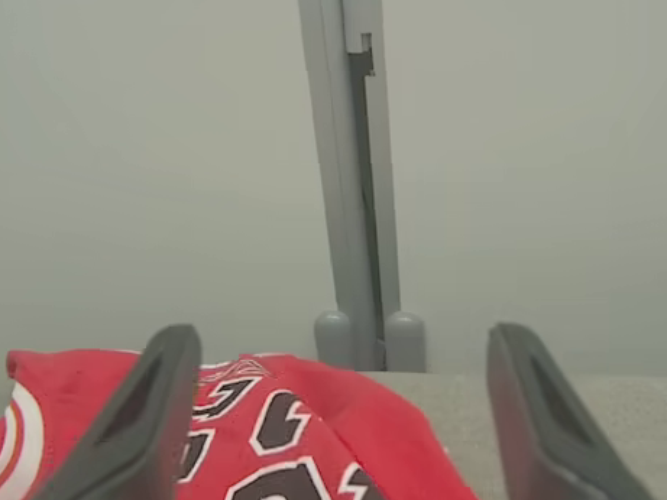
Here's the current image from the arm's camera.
Q: Determine whether the spot at (269, 305) is positioned farther from the camera than the spot at (402, 497).
a) No
b) Yes
A: b) Yes
Q: Determine whether the spot at (619, 395) is positioned farther from the camera than the spot at (143, 178).
a) Yes
b) No
A: b) No
Q: Determine whether the spot at (580, 125) is positioned farther from the camera than the spot at (227, 262).
a) No
b) Yes
A: a) No
Q: How far into the scene is the spot at (139, 210), counting from the camera?
a) 48.1 inches
b) 27.6 inches
c) 83.8 inches
A: b) 27.6 inches
